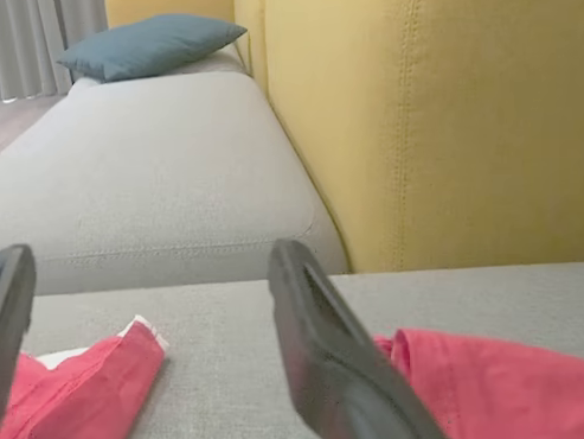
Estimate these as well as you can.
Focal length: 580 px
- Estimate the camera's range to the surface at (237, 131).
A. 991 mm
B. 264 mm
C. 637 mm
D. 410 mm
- A.
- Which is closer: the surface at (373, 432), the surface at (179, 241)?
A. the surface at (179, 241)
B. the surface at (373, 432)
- B.
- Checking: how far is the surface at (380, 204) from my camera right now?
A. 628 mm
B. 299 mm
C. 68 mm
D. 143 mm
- A.
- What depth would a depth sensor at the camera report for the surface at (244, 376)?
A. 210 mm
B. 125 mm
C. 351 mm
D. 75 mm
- C.
